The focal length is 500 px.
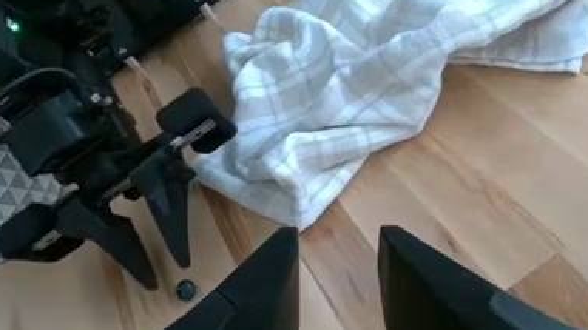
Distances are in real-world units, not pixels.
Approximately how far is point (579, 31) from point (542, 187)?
11.6 centimetres

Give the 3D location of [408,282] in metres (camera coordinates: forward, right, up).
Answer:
(0.083, 0.019, -0.019)

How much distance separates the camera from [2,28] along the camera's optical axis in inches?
12.56

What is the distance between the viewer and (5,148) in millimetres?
454

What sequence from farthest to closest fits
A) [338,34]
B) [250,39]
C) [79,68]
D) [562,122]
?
[250,39]
[338,34]
[79,68]
[562,122]

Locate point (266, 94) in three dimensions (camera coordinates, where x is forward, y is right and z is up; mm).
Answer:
(429, -23, 60)

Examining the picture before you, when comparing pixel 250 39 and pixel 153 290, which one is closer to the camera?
pixel 153 290

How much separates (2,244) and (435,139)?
0.316 meters

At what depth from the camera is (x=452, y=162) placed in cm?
34.5

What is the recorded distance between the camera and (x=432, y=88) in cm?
34.4

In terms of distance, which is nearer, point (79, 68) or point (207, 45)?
point (79, 68)

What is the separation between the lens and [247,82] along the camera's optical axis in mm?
437

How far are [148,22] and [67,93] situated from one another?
298 mm

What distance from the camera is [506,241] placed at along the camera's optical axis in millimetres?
299

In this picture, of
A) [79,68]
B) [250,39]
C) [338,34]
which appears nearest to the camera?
[79,68]

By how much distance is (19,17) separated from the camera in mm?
330

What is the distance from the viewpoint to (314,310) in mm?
324

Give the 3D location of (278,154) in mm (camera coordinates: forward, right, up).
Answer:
(349, -10, 7)

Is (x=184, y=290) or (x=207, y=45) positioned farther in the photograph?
(x=207, y=45)

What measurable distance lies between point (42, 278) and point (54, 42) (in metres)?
0.219

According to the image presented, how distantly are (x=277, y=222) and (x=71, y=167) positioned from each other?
14.9 centimetres

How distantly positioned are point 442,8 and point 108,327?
33.5cm

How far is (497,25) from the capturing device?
32.0 centimetres
